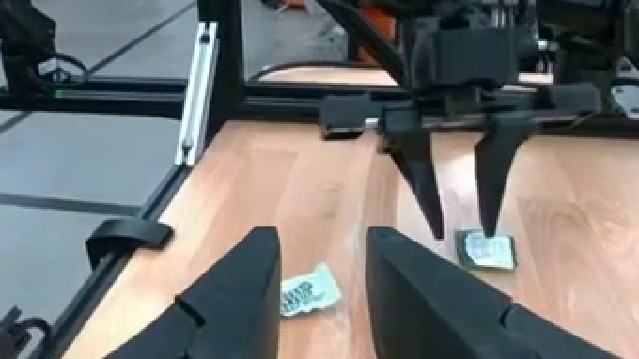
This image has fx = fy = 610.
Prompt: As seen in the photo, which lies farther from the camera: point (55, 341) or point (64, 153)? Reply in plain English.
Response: Point (64, 153), by depth.

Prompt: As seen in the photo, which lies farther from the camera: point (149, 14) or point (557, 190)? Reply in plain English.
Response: Point (149, 14), by depth.

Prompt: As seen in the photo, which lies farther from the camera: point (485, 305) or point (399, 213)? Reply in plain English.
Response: Point (399, 213), by depth.

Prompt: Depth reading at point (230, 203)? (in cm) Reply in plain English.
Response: 49.6 cm, roughly.

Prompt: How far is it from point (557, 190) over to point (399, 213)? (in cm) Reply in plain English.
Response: Around 13.6 cm, point to point.

